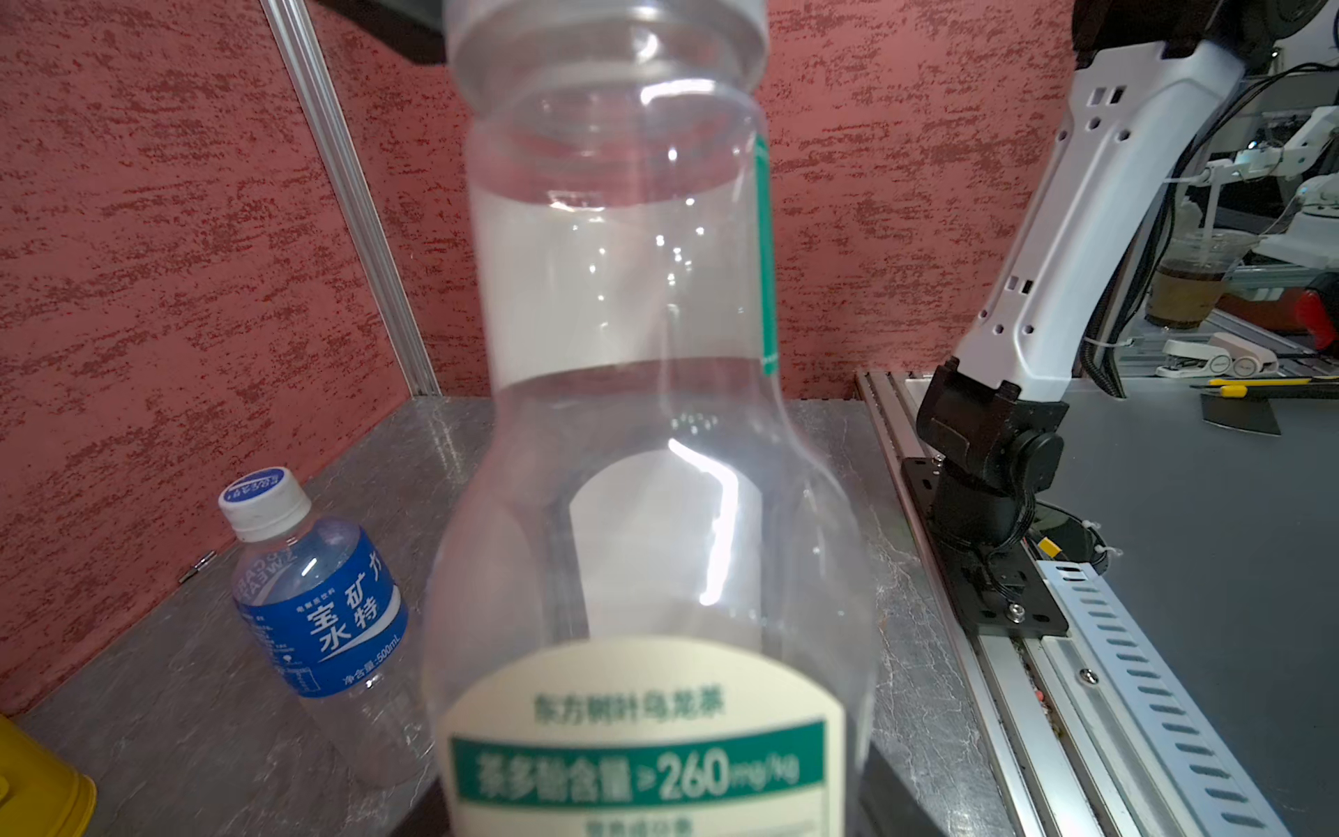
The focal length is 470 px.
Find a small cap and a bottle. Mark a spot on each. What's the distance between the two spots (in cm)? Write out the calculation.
Small cap: pixel (262, 503), depth: about 22.3 cm
Bottle: pixel (318, 600), depth: about 23.7 cm
Difference across the image: about 5.1 cm
Depth difference = 23.7 - 22.3 = 1.4 cm
Distance = sqrt(difference across the image^2 + depth difference^2) = sqrt(5.1^2 + 1.4^2) = 5.3 cm
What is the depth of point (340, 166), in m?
0.667
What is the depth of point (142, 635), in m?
0.425
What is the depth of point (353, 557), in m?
0.253
